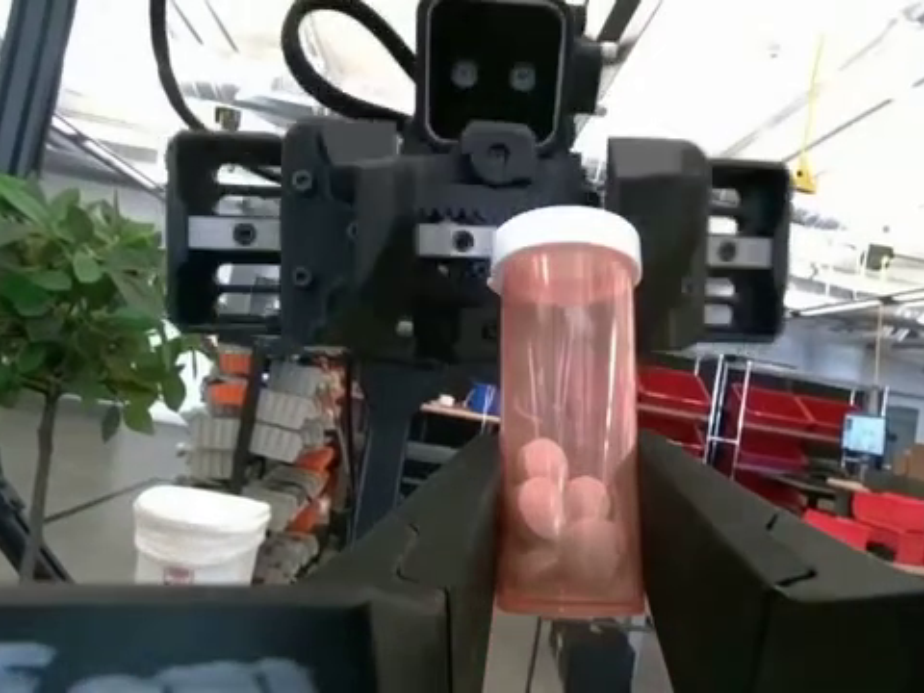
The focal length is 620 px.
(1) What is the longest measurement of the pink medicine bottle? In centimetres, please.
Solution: 6.8
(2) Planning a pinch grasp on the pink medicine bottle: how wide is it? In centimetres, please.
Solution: 2.2
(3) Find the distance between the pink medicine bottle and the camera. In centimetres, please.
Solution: 10.8
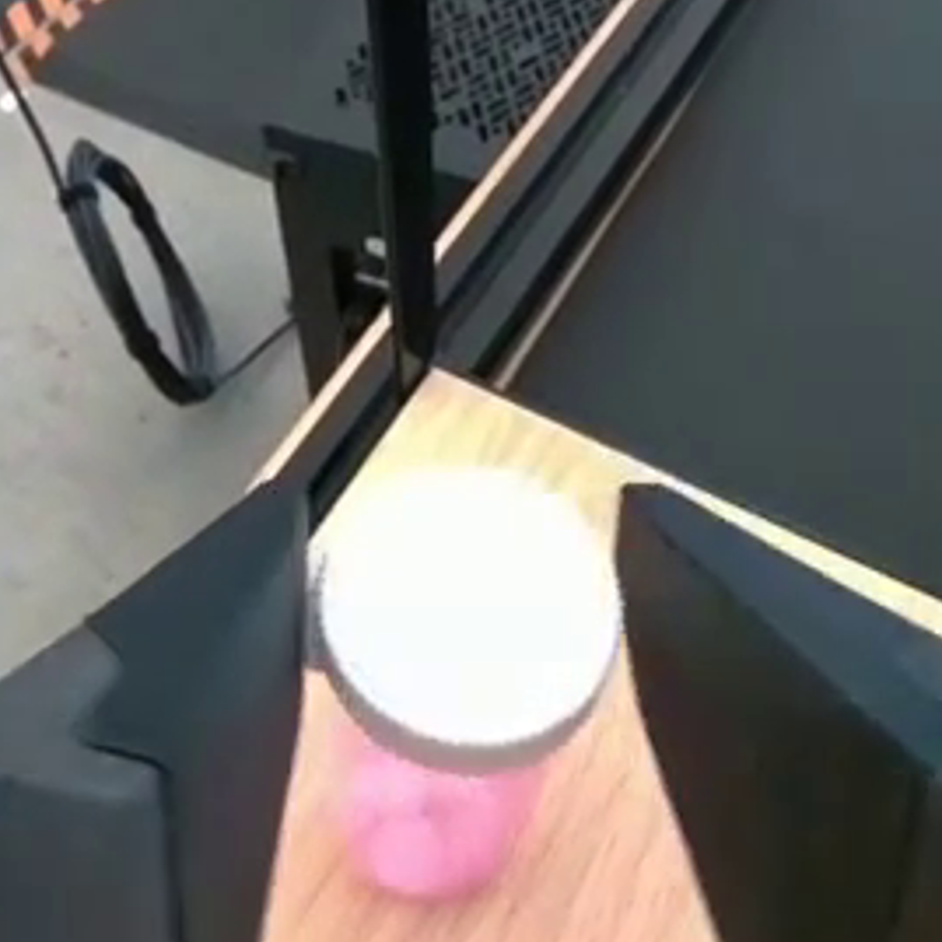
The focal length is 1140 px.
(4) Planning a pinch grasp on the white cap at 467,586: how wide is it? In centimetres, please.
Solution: 2.5
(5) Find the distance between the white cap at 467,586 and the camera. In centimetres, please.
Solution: 9.5
